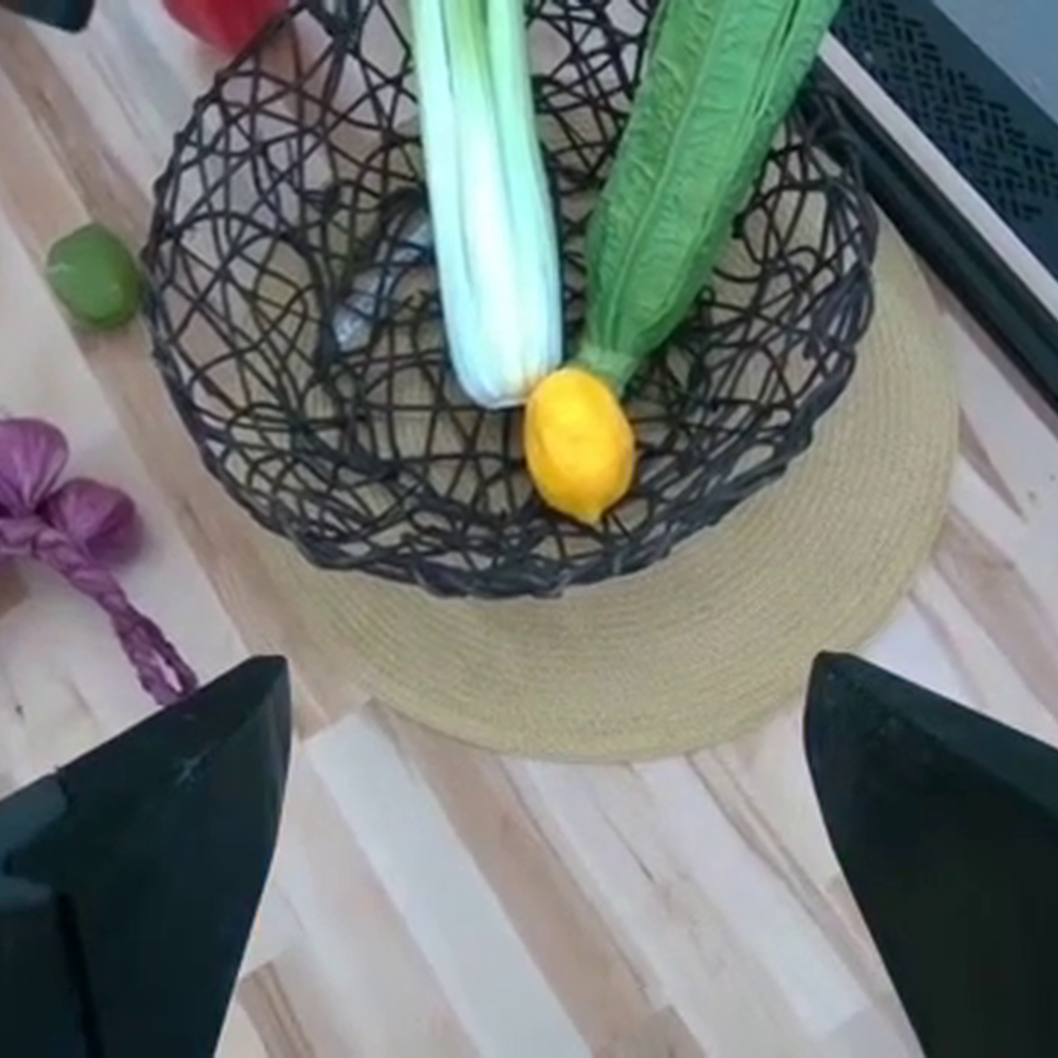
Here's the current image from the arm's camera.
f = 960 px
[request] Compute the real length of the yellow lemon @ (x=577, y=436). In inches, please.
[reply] 2.7 in
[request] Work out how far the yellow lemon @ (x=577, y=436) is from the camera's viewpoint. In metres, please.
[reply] 0.430 m
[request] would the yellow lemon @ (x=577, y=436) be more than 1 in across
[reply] yes
